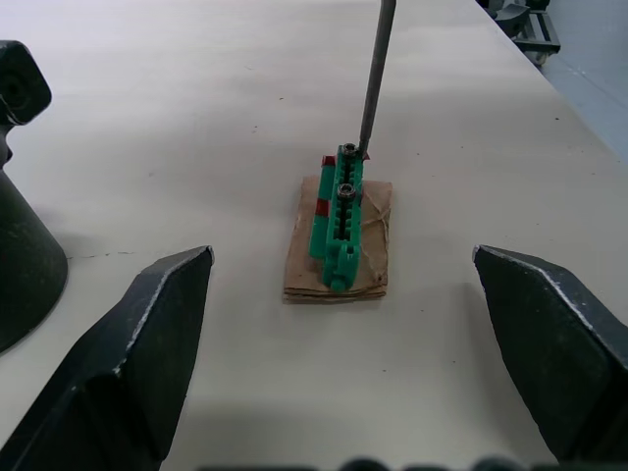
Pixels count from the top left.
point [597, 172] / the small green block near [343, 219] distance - 10 cm
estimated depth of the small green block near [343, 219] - 10 cm
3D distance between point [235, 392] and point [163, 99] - 14 cm
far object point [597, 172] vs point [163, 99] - point [163, 99]
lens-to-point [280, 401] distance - 8 cm
